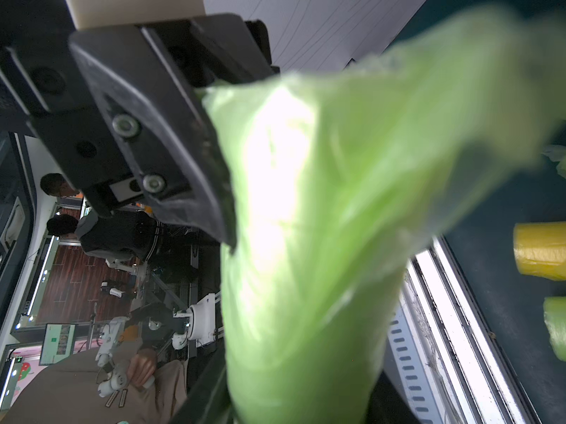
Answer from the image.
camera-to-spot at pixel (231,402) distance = 6.9 centimeters
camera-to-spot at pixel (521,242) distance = 23.9 centimeters
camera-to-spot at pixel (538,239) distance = 22.6 centimeters
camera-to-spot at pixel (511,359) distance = 25.3 centimeters
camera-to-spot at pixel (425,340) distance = 32.1 centimeters
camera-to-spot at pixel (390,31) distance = 46.8 centimeters
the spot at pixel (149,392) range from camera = 76.9 centimeters
